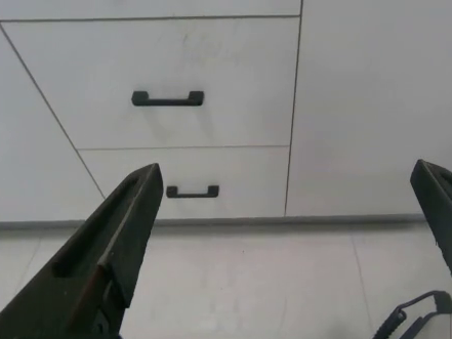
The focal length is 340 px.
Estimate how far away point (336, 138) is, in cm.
57.8
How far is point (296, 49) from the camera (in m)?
0.449
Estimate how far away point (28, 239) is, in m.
0.823
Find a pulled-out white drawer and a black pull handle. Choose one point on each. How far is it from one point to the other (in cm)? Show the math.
Pulled-out white drawer: pixel (95, 60), depth ~ 45.4 cm
Black pull handle: pixel (140, 100), depth ~ 48.6 cm
Offset across the image ~ 6.9 cm
Depth offset = 48.6 - 45.4 = 3.2 cm
Distance = sqrt(offset across the image**2 + depth offset**2) = sqrt(6.9**2 + 3.2**2) = 7.6 cm
